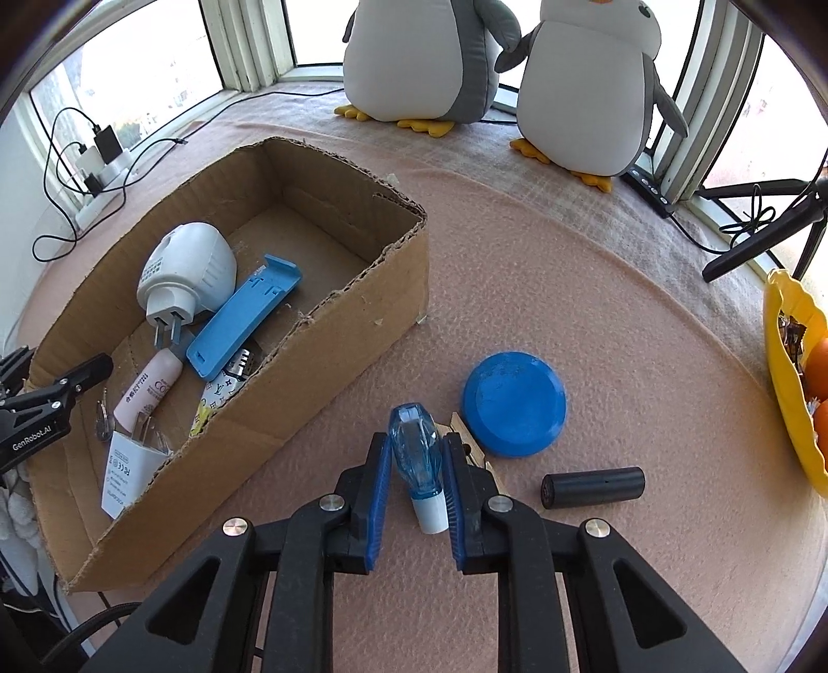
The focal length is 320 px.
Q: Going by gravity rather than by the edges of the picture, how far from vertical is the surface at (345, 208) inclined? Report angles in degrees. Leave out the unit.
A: 5
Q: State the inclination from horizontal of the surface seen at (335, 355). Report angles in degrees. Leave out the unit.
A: 88
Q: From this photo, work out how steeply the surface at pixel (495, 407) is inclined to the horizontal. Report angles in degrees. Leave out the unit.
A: 1
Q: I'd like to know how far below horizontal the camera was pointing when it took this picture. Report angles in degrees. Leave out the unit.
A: 62
